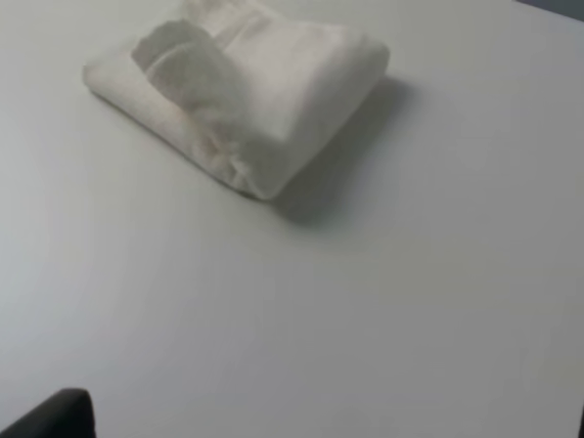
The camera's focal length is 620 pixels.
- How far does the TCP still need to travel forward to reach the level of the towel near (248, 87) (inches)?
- 15.1 inches
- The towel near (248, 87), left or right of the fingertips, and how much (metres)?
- 0.043 metres to the left
